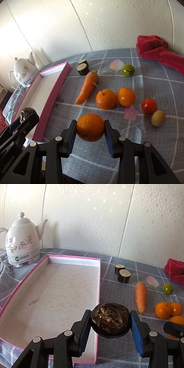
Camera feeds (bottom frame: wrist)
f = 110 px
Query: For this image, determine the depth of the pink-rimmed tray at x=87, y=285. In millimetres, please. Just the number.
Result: 275
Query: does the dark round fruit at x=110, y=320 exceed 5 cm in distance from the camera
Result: Yes.
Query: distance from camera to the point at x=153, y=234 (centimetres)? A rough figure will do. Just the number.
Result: 36
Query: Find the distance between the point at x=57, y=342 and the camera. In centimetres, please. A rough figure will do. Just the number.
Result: 7
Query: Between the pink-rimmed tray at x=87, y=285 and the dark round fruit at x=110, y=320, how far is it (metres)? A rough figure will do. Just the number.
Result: 0.18
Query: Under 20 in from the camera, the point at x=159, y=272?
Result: Yes.
